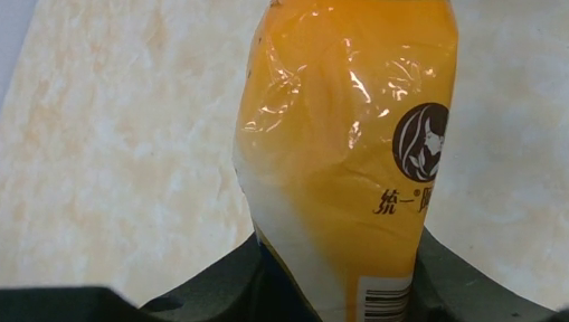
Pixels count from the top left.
Looking at the spot at pixel <154, 207> and the spot at pixel <318, 16>, what sits nearer the lens is the spot at pixel <318, 16>.
The distance from the camera to the spot at pixel <438, 129> is 78mm.
Between the spot at pixel <464, 29> and the spot at pixel <206, 207>, the greater distance from the camera belongs to the spot at pixel <206, 207>.
The spot at pixel <49, 109> lies at roughly 565mm from the camera.
From the look of it, the spot at pixel <2, 82> is 633mm from the camera.
